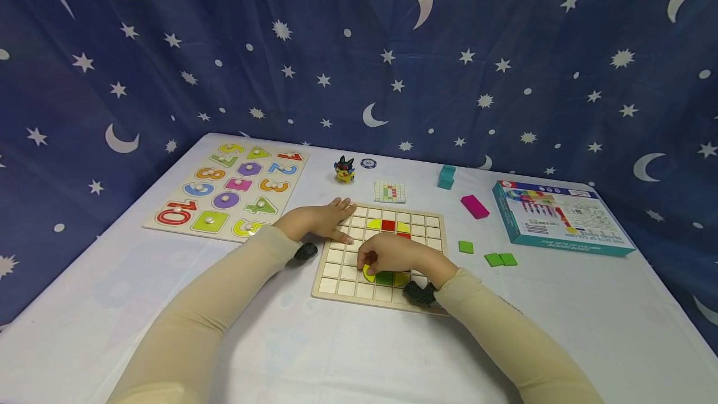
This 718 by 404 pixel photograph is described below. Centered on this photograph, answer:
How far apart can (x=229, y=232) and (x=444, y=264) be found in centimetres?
36.1

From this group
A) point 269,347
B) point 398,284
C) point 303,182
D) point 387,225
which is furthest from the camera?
point 303,182

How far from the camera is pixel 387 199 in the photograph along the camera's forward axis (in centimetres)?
58.0

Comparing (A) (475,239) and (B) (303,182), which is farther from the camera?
(B) (303,182)

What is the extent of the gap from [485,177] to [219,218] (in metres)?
0.597

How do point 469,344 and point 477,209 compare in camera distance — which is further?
point 477,209

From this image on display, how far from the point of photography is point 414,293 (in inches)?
15.61

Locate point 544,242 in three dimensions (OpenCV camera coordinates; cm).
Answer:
(35.6, 8.6, 51.4)

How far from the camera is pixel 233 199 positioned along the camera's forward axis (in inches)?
20.70

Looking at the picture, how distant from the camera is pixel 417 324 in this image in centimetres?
39.7

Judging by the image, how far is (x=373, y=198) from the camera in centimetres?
57.5

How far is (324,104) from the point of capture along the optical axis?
1.929ft

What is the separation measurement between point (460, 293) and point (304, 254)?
233 millimetres

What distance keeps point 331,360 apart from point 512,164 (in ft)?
2.111

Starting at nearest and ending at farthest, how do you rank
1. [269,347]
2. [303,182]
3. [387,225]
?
[269,347] < [387,225] < [303,182]

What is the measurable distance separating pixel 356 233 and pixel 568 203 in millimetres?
466

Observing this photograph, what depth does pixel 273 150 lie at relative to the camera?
2.138ft

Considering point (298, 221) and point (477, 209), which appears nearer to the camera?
point (298, 221)

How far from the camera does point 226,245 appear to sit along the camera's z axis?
1.506ft

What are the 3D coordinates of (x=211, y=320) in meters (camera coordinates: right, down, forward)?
(-0.162, 0.144, 0.295)

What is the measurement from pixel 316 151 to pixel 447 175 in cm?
32.4

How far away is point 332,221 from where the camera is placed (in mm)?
450

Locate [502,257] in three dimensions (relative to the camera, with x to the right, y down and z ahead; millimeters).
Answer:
(266, 112, 496)
